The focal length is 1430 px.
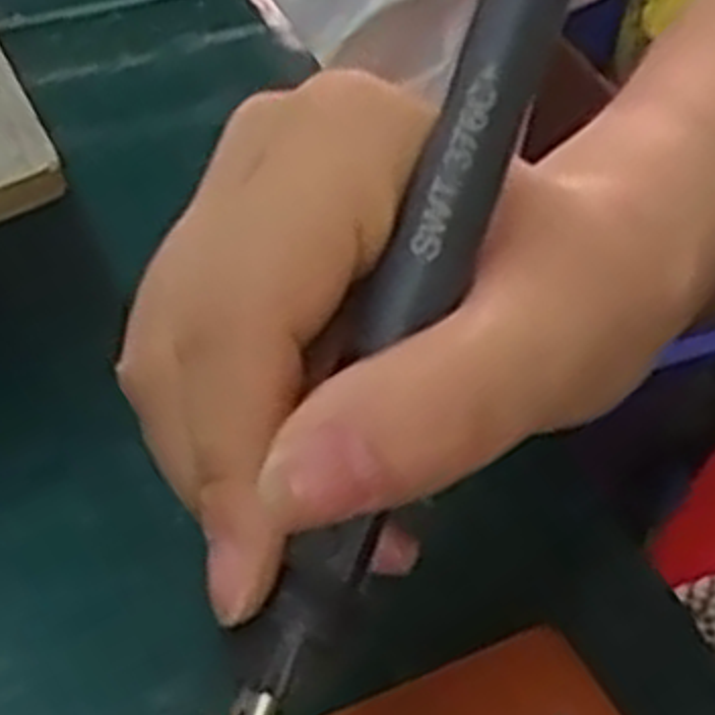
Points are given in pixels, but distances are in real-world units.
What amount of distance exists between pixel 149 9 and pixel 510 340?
0.789ft

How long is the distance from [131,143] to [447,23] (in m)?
0.524

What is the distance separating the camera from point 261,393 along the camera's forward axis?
197mm

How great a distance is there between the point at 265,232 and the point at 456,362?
0.033m

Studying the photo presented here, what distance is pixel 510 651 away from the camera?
26.4 centimetres

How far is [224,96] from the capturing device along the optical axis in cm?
38.5

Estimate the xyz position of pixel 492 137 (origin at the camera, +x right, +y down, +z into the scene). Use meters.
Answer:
(0.020, -0.032, 0.211)

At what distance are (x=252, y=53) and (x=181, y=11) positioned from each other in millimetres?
26

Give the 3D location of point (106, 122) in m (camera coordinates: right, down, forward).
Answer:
(-0.066, -0.062, 0.371)

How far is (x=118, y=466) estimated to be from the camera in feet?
0.990

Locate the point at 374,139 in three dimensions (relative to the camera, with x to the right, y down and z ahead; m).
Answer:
(0.002, -0.033, 0.215)

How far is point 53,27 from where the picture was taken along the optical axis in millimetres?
395

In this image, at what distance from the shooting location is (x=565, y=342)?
21.5 centimetres

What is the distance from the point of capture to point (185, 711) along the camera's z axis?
265mm

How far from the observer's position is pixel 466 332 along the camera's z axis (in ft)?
0.666

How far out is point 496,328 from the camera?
0.672 feet
